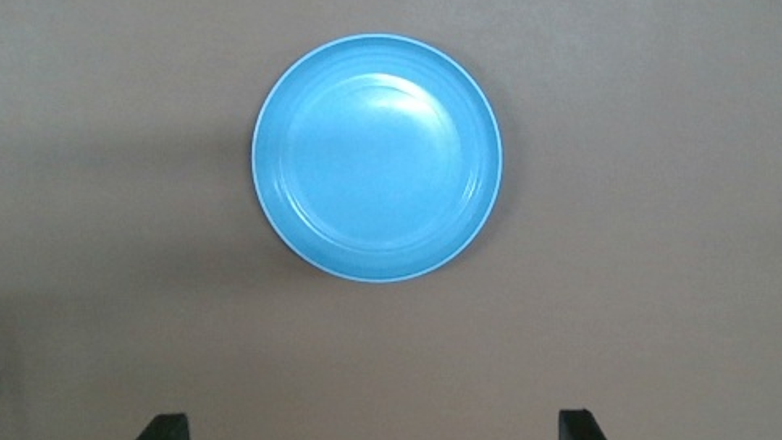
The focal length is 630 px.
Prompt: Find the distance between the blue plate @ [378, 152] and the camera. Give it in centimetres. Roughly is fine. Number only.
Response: 51

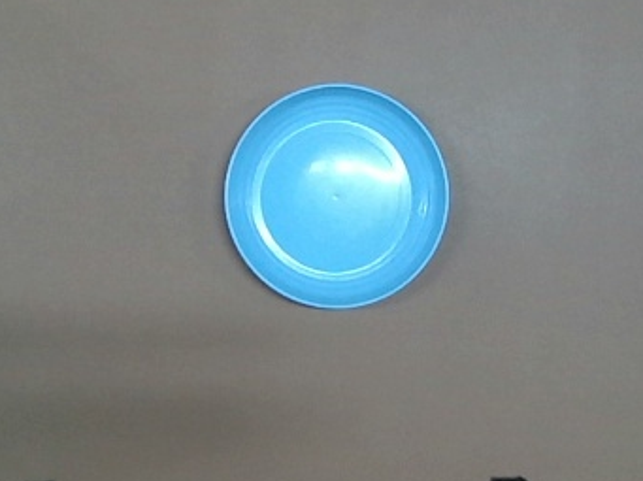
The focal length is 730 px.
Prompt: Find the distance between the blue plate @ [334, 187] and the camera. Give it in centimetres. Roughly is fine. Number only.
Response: 66

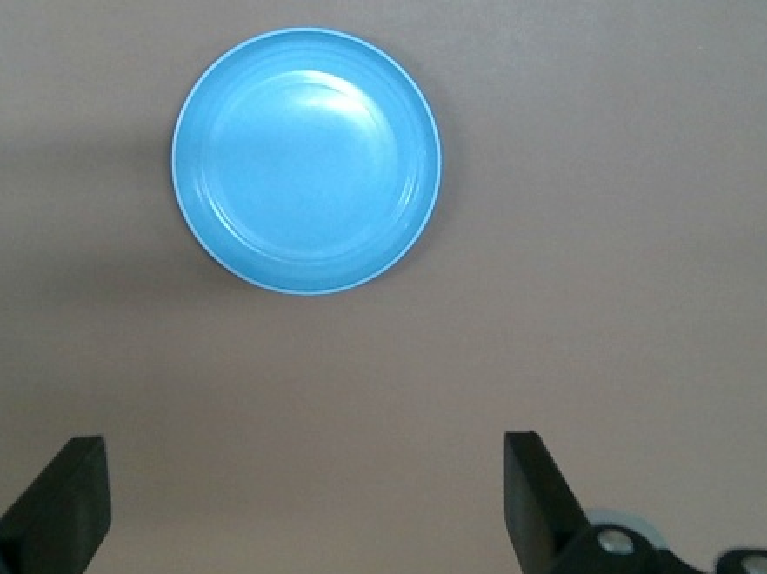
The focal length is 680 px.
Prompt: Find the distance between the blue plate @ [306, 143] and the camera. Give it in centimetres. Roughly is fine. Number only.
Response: 51

